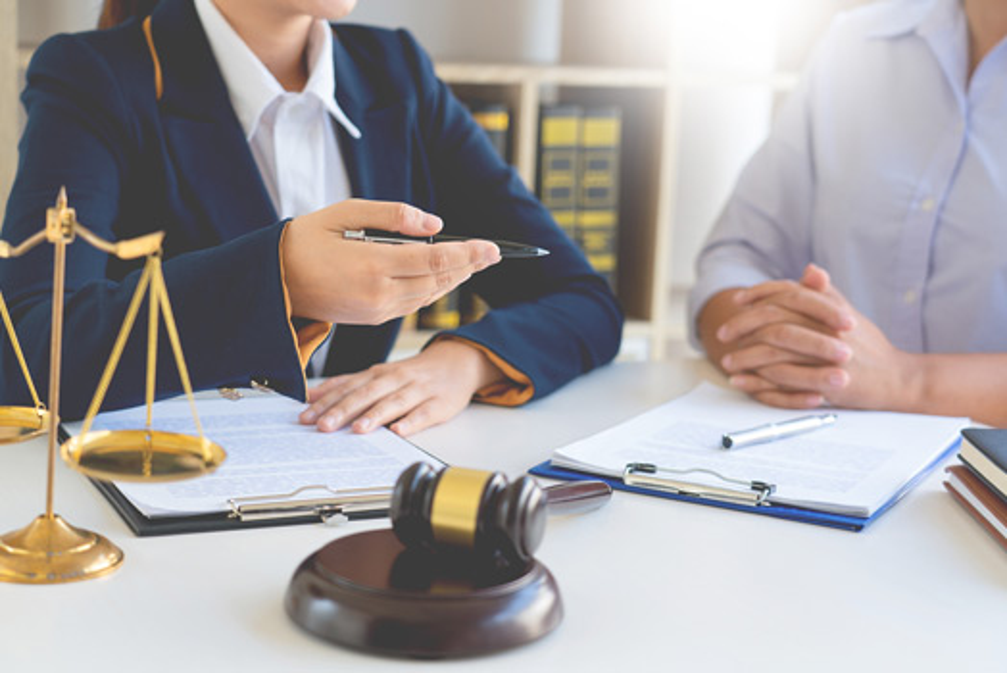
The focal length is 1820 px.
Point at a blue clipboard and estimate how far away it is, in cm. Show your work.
Position in the image: (756, 506)
Opposite edges: (529, 472), (944, 460)
Size in pixels = √((944 − 529)² + (472 − 460)²) = 415 px
Physical size ≈ 28.7 cm
Distance = focal length × physical size / size in pixels = 1820 × 28.7 / 415 = 125.9 cm
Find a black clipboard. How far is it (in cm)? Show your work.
Position in the image: (254, 510)
Opposite edges: (116, 510), (442, 464)
Size in pixels = √((442 − 116)² + (510 − 464)²) = 329 px
Physical size ≈ 21.9 cm
Distance = focal length × physical size / size in pixels = 1820 × 21.9 / 329 = 121.1 cm
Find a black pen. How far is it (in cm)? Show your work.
Position in the image: (500, 245)
Opposite edges: (343, 233), (548, 252)
Size in pixels = √((548 − 343)² + (252 − 233)²) = 206 px
Physical size ≈ 15.1 cm
Distance = focal length × physical size / size in pixels = 1820 × 15.1 / 206 = 133.4 cm
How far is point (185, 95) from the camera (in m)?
1.686
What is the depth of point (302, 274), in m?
1.295
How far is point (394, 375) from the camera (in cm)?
149.2
